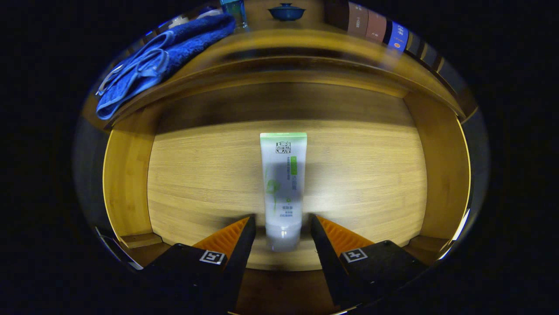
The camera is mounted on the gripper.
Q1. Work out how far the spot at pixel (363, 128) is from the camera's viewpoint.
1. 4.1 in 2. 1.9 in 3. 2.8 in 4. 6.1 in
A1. 4

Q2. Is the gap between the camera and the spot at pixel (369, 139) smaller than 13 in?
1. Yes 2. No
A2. 1

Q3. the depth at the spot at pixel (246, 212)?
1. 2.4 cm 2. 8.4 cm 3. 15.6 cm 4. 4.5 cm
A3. 3

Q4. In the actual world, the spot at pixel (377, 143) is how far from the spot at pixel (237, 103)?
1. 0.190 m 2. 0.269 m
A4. 1

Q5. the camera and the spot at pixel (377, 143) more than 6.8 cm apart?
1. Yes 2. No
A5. 1

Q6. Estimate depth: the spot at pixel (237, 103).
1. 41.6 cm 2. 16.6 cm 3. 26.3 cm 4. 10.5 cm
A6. 2

